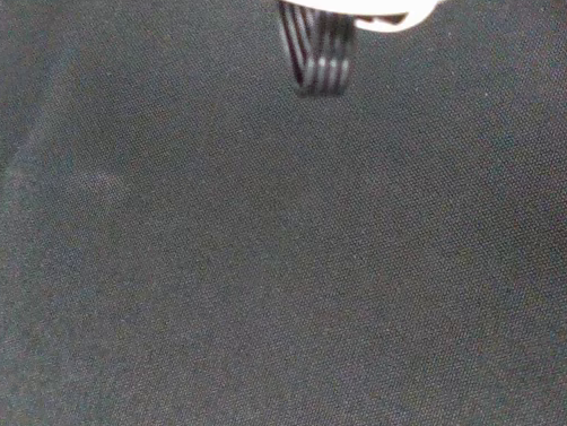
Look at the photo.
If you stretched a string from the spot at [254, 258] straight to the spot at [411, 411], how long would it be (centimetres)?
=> Straight line: 5.8 cm.
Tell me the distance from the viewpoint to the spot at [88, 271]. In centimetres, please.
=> 19.9 cm or so.
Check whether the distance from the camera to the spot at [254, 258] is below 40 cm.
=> yes
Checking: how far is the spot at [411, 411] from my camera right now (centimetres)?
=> Around 17.8 cm.
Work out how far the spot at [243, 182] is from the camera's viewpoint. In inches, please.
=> The depth is 7.7 in.
